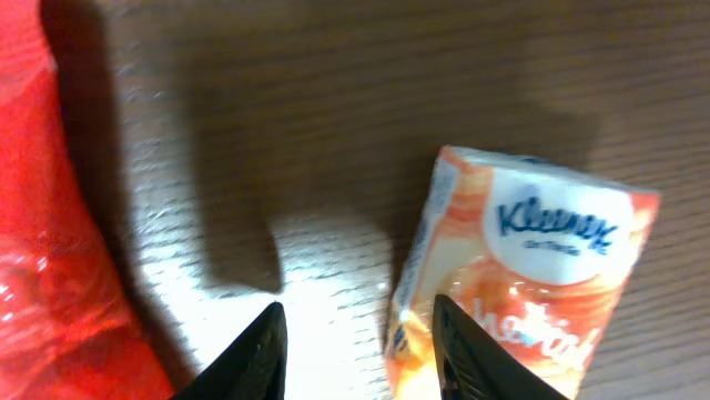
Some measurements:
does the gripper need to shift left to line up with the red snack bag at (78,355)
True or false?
true
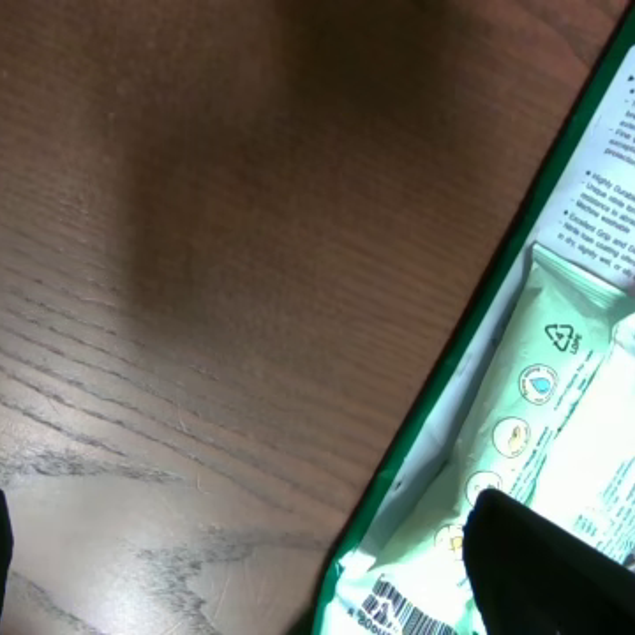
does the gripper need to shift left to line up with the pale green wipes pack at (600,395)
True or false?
false
